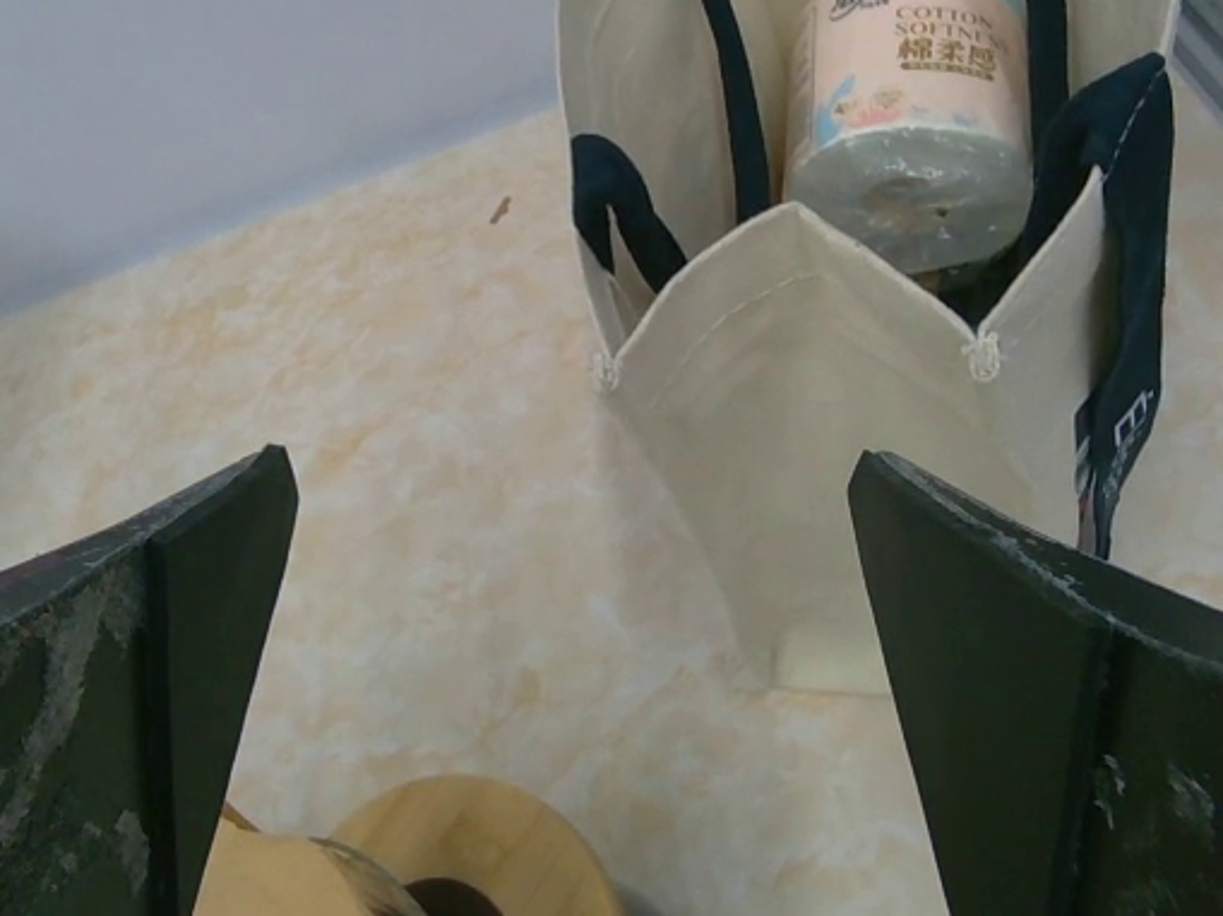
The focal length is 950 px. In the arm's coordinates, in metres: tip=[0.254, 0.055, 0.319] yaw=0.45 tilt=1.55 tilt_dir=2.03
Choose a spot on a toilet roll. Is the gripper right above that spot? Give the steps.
Toilet roll: pixel (909, 111)
Going straight down, the gripper lands at: (847, 849)
Offset right in the picture ~ 0.088 m
Offset up in the picture ~ 0.239 m
Picture right, in the arm's axes = (cos(yaw), sin(yaw)) = (cos(0.45), sin(0.45)) = (0.900, 0.435)
Picture up, in the arm's axes = (-sin(yaw), cos(yaw)) = (-0.435, 0.900)
Move = offset right * picture right + offset up * picture up = 0.088 * (0.900, 0.435) + 0.239 * (-0.435, 0.900) = (-0.025, 0.253) m
Target = tip + move = (0.254, 0.055) + (-0.025, 0.253) = (0.229, 0.308) m
Distance to move = sqrt((-0.025)**2 + 0.253**2) = 0.254 m
Lined up (within 0.02 m)? 0.254 >= 0.02, so no
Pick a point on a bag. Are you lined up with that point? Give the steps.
Bag: pixel (770, 352)
Going straight down, the gripper lands at: (847, 849)
Offset right in the picture ~ 0.023 m, after correcting for the viewing angle (in raw pixels, the point is left of the landing spot)
Offset up in the picture ~ 0.091 m
Picture right, in the arm's axes = (cos(yaw), sin(yaw)) = (cos(0.45), sin(0.45)) = (0.900, 0.435)
Picture up, in the arm's axes = (-sin(yaw), cos(yaw)) = (-0.435, 0.900)
Move = offset right * picture right + offset up * picture up = 0.023 * (0.900, 0.435) + 0.091 * (-0.435, 0.900) = (-0.019, 0.092) m
Target = tip + move = (0.254, 0.055) + (-0.019, 0.092) = (0.235, 0.147) m
Distance to move = sqrt((-0.019)**2 + 0.092**2) = 0.094 m
Lined up (within 0.02 m)? 0.094 >= 0.02, so no
